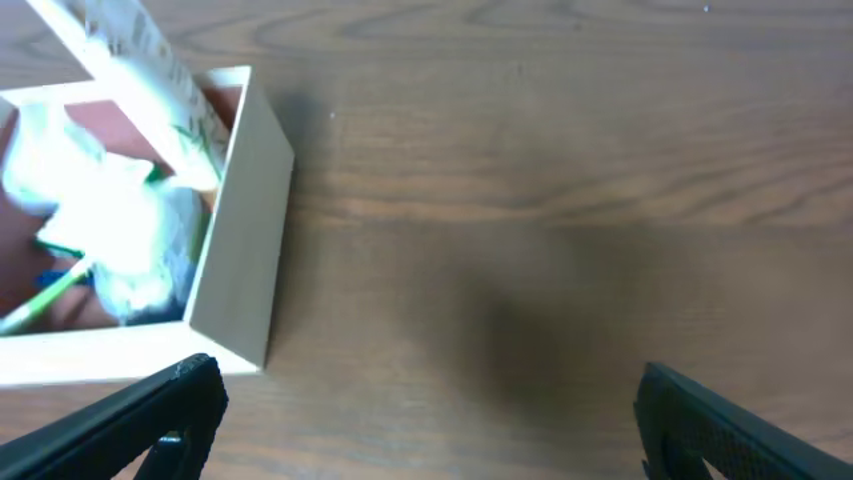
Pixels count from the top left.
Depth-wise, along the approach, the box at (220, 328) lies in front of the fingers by 121 mm.
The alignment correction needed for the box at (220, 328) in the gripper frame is 111 mm left and 72 mm down.
